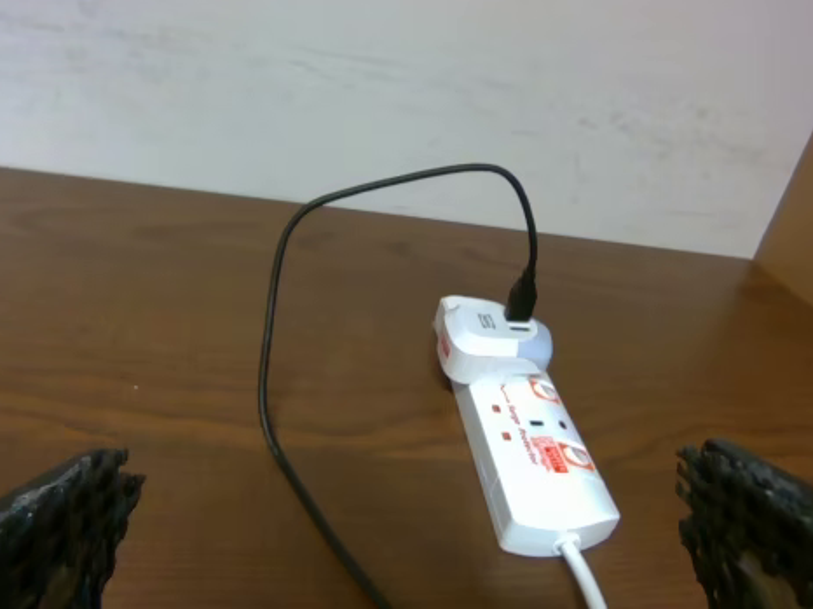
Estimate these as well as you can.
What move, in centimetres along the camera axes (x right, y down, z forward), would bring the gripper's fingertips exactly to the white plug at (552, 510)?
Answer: (7.5, 6.9, 17.3)
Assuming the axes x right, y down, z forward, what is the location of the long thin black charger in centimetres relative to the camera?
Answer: (8.0, 0.3, 35.3)
